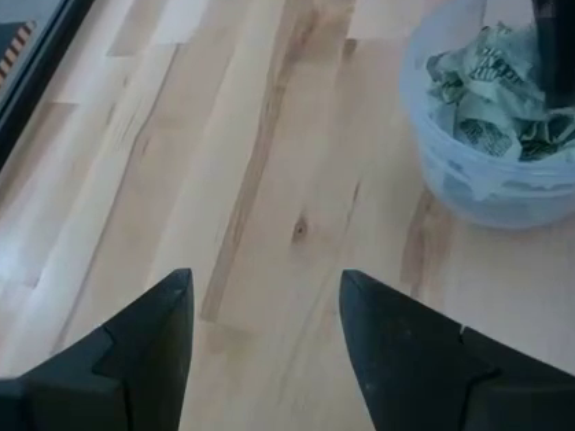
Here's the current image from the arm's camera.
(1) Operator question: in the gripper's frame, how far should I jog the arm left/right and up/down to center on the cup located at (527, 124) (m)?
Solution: 0.116 m to the right, 0.027 m up
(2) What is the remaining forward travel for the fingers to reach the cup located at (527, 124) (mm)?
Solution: 91 mm
